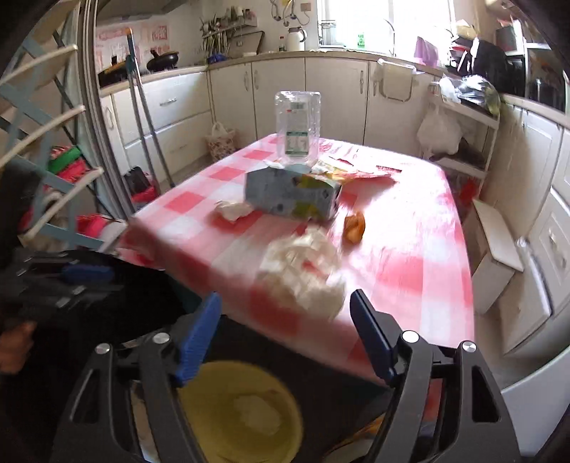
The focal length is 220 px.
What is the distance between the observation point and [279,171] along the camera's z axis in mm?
275

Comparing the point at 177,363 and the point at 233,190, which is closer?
the point at 177,363

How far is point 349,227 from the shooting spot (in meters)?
0.25

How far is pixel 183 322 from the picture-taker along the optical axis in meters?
0.08

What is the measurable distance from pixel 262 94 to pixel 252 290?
1381 mm

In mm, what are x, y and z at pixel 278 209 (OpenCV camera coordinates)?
(-8, -39, 291)

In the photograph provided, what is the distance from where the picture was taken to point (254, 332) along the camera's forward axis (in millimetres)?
598

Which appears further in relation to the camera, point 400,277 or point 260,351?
point 260,351

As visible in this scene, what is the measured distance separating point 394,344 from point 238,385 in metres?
0.44

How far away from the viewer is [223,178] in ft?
1.28

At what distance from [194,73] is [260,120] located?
604 millimetres

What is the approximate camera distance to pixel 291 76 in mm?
1035

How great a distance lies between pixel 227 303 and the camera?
0.23m

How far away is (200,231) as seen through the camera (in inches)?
10.84

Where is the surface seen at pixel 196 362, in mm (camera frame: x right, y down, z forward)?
(-35, 49, 71)

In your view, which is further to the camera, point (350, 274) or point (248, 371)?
point (248, 371)

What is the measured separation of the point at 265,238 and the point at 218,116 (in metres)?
1.51

